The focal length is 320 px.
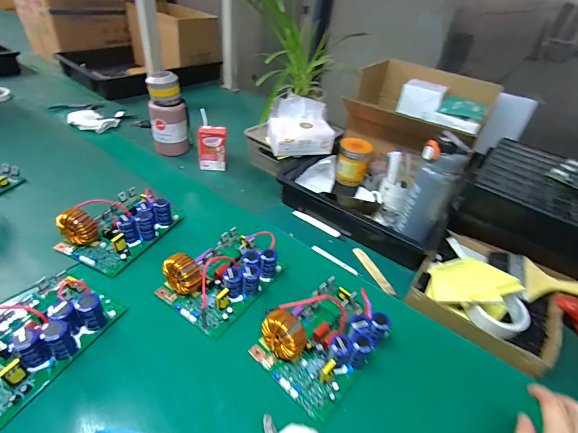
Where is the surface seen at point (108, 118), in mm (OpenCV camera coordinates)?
(-571, -309, 1020)

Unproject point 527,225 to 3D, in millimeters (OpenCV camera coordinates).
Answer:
(466, 18, 629)

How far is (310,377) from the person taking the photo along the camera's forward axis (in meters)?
0.449

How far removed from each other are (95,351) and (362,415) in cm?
41.7

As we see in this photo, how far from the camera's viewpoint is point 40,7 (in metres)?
1.371

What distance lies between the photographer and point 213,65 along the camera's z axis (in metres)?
1.471

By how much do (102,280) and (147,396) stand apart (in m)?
0.216

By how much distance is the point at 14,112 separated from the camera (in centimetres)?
106.5

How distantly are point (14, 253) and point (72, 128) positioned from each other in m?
0.550

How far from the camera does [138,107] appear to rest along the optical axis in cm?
117.3

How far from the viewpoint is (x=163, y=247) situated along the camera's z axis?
629 mm

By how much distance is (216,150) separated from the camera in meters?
0.837

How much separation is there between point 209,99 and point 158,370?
3.692ft

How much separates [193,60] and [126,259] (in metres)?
1.134

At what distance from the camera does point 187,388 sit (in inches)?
17.28

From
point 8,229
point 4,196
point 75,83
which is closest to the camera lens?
point 8,229

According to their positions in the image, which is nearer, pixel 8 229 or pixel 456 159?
pixel 456 159

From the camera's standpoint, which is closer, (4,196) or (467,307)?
(467,307)

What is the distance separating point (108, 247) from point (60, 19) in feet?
4.451

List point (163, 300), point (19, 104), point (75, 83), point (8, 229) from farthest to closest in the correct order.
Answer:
1. point (75, 83)
2. point (19, 104)
3. point (8, 229)
4. point (163, 300)

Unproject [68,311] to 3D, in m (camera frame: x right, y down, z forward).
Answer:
(-0.297, 0.128, 0.435)

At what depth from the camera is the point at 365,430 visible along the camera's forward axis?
503mm

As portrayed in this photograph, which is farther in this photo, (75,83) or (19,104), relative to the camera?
(75,83)
